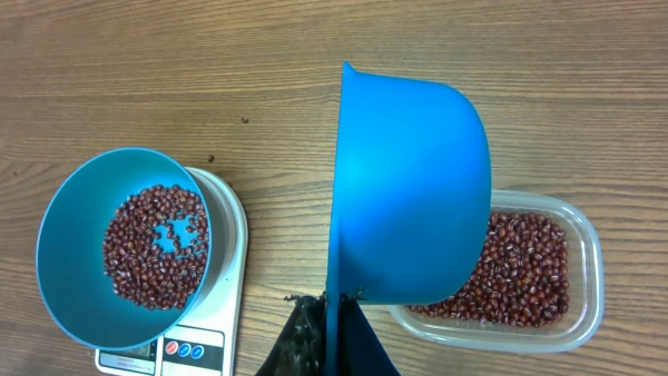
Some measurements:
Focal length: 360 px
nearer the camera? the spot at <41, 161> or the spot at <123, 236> spot at <123, 236>
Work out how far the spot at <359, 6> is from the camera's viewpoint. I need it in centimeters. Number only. 40.9
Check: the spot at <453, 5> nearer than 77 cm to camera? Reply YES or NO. YES.
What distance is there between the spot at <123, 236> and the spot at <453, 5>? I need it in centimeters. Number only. 42.3
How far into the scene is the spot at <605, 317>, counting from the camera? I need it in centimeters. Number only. 31.7
